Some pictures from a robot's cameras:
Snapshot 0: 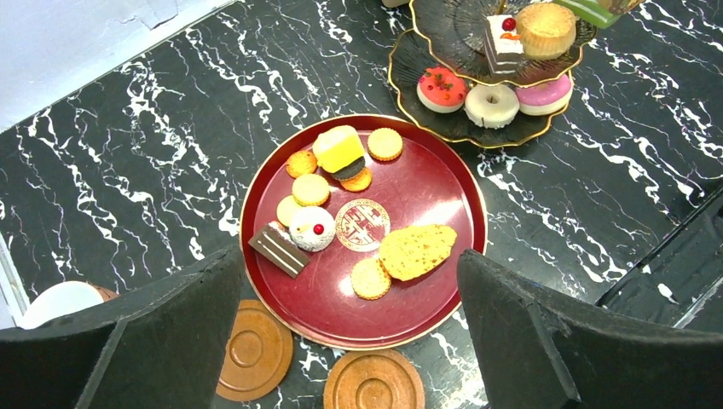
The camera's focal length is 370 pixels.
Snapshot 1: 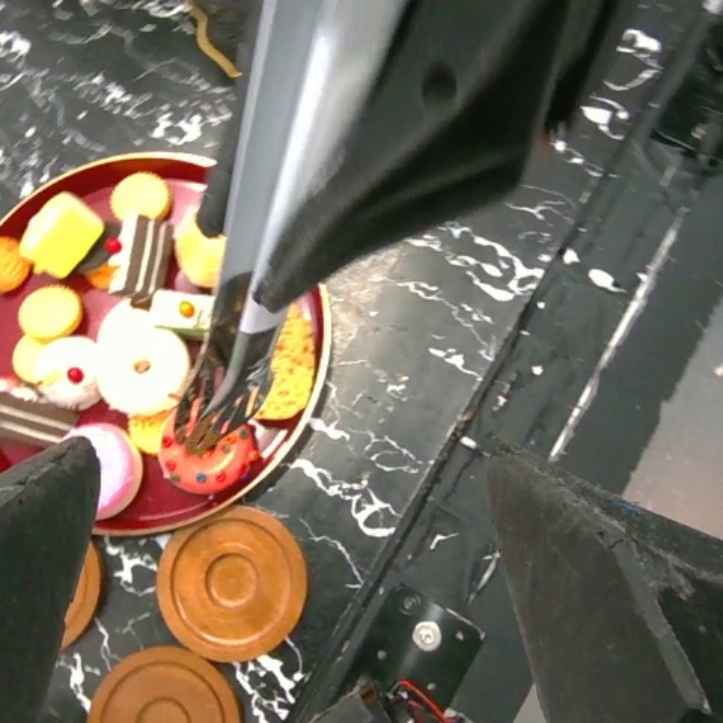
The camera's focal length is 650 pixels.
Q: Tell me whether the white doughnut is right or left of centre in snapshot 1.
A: left
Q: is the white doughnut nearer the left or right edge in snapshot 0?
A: right
